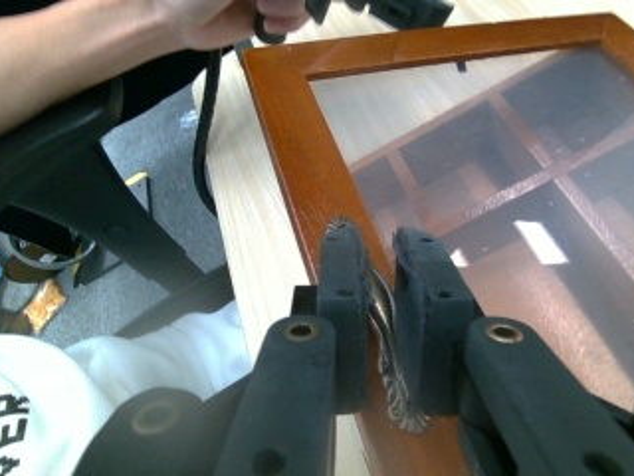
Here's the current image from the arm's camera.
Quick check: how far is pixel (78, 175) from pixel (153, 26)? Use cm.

Roughly 17.9 centimetres in a straight line.

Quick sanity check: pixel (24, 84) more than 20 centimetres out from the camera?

Yes.

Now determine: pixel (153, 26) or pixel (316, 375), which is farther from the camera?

Farther: pixel (153, 26)

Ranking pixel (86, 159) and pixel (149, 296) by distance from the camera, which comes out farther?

Pixel (149, 296) is further away.

